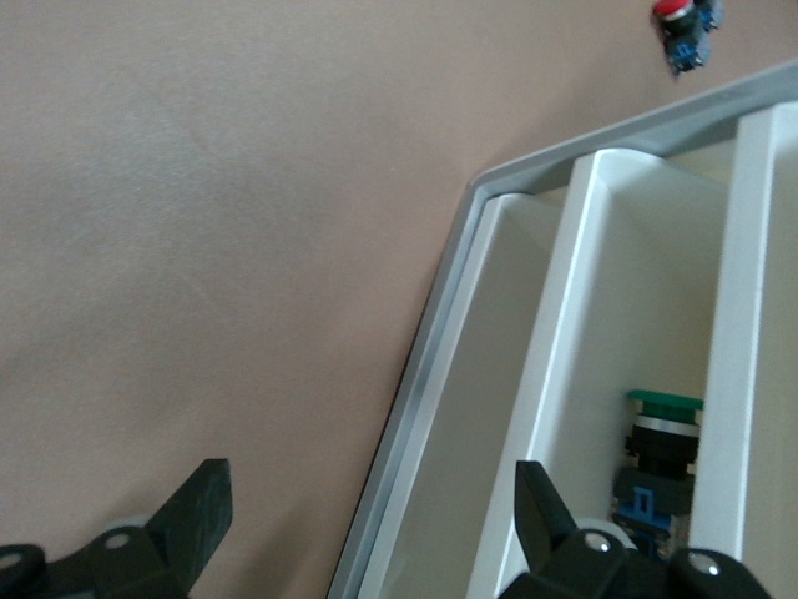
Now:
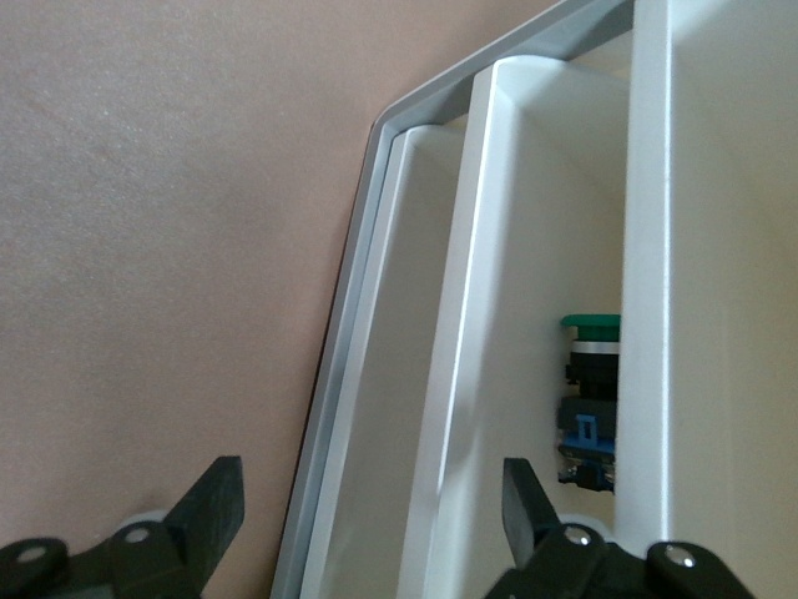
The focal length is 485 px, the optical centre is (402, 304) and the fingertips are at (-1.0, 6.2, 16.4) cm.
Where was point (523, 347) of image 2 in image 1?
[589, 413]
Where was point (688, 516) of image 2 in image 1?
out of view
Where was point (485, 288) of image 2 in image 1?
[568, 355]
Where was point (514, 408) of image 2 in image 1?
[580, 470]
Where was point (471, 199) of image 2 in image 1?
[564, 270]
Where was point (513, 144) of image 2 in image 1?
[604, 226]
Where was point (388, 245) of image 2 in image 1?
[472, 298]
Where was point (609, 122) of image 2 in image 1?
[696, 219]
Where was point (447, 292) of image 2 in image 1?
[533, 354]
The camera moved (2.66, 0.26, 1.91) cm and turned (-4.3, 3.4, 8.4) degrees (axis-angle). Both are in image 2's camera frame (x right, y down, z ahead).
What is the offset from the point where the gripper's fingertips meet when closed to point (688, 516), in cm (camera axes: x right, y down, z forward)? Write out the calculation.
In image 1: out of view, so can't triangulate
Depth by eye: about 16.0 cm
Right of the camera: about 9.6 cm
Down from the camera: about 7.1 cm
From the fingertips = (right, down, depth) - fingertips = (9.6, 7.1, 16.0) - (-1.0, 6.2, 16.4) = (10.6, 0.9, -0.4) cm
Between the fingers? no
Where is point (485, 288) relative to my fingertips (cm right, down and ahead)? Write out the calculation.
In image 1: (568, 355)
Lens distortion: small
Corrected for the turn = (568, 355) rotated by (4.3, -3.4, -8.4) degrees = (539, 296)
Parallax in x = 539 - 485 = 54 px
Pixels from centre = 539 - 402 = 137 px
Depth = (focal length * move right - pixels from centre * move ahead) / parallax = (485 * 2.66 - 137 * 1.91) / 54 = (1290.1 - 261.67) / 54 = 1028.43 / 54 = 19.0 cm
Right of the camera = (x - centre x) * depth / focal length = (485 - 402) * 19.0 / 485 = 3.3 cm
Down from the camera = (y - centre y) * depth / focal length = (288 - 304) * 19.0 / 485 = -0.6 cm
From the fingertips = (right, down, depth) - fingertips = (3.3, -0.6, 19.0) - (-1.0, 6.2, 16.4) = (4.3, -6.8, 2.6) cm
Between the fingers? no
